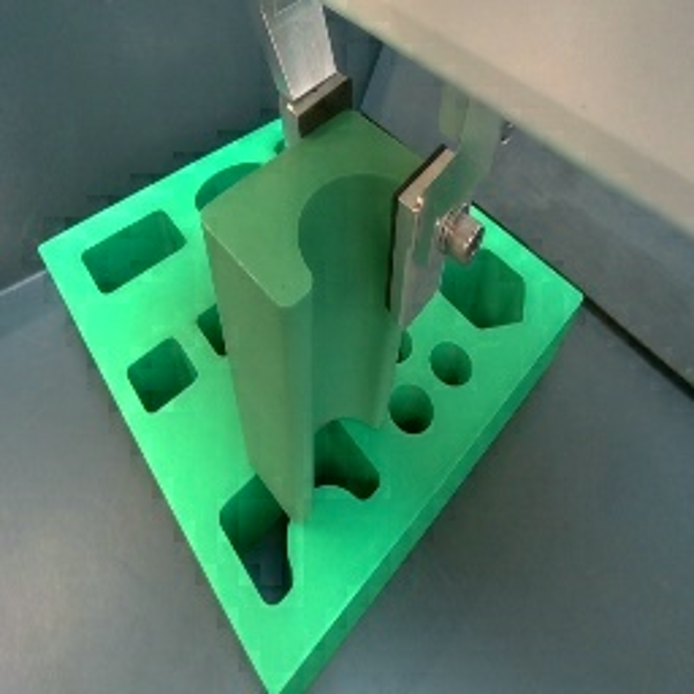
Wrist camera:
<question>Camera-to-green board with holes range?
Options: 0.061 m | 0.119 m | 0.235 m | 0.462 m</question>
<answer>0.235 m</answer>
